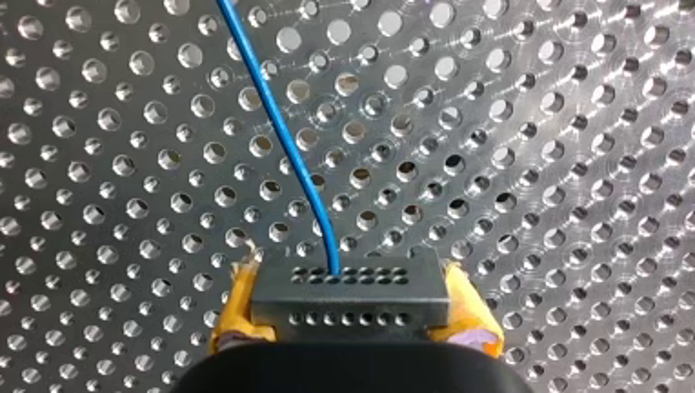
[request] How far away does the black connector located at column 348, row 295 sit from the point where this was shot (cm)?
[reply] 12.0
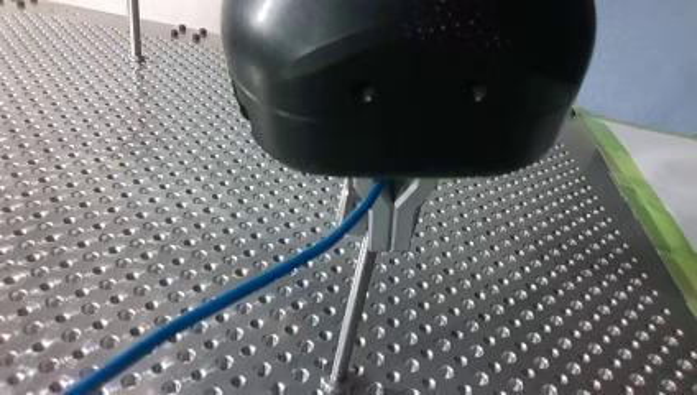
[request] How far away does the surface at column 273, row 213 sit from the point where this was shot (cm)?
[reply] 38.1
